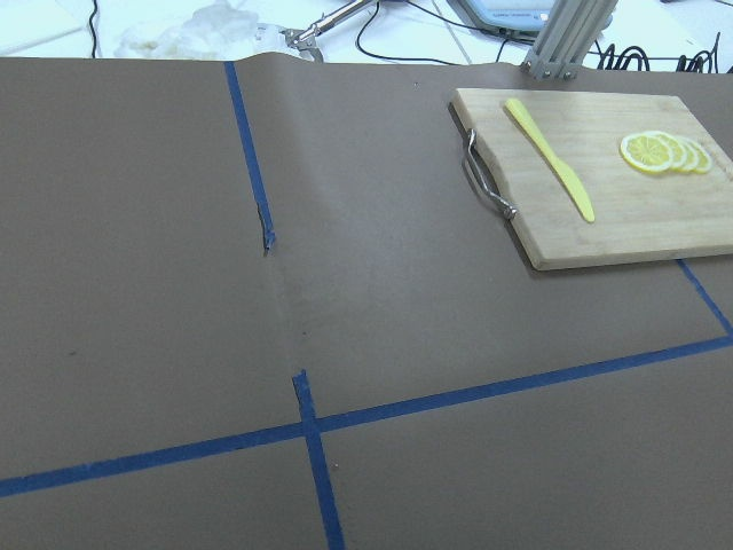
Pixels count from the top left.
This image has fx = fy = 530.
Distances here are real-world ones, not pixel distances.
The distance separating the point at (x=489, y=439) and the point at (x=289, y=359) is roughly 15cm.
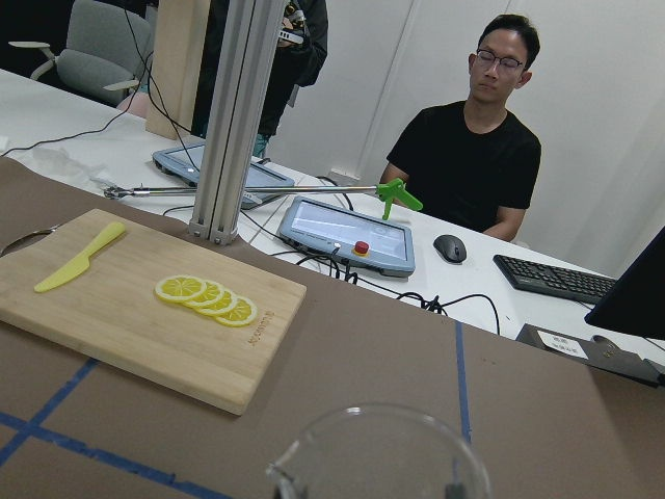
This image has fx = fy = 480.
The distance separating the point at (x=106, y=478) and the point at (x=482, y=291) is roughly 87cm.
